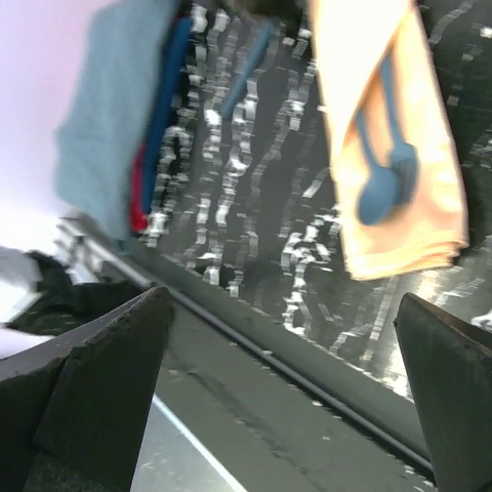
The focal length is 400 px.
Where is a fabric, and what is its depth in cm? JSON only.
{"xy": [423, 235], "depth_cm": 25.7}
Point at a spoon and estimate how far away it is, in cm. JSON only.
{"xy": [388, 189], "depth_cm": 27.7}
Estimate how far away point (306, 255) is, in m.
0.354
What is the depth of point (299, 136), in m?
0.369
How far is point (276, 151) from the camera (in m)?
0.388
